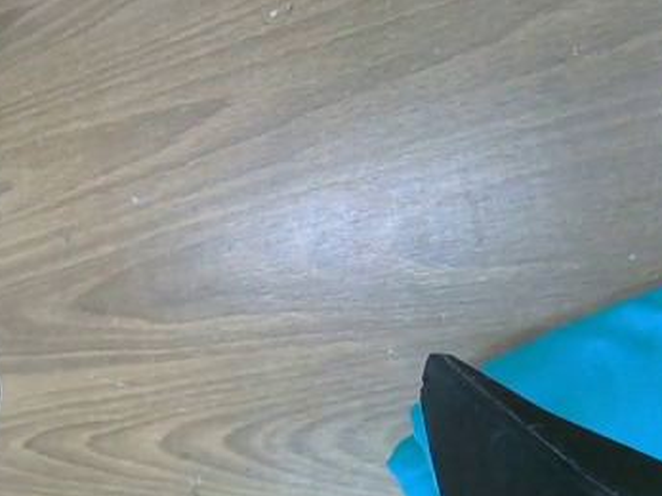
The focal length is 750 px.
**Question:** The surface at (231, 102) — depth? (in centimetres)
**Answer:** It's 29.4 cm away.

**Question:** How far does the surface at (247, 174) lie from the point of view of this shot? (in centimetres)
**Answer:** 29.2 cm or so.

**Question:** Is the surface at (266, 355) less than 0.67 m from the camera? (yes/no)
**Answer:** Yes.

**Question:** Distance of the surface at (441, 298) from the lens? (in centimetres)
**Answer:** 25.8 cm or so.

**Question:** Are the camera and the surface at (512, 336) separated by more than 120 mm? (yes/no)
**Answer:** Yes.

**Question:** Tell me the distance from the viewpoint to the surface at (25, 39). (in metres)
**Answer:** Roughly 0.347 m from the viewpoint.

